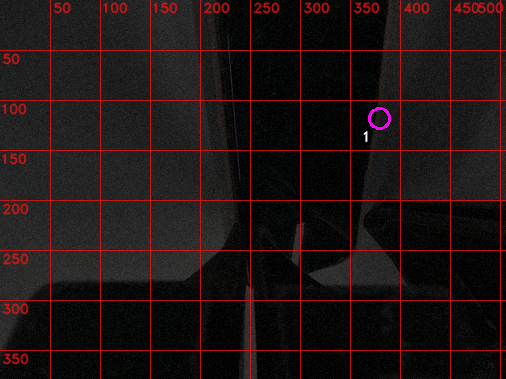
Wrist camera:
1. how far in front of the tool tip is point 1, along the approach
39 millimeters
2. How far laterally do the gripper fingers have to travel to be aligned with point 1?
Right 64 millimeters
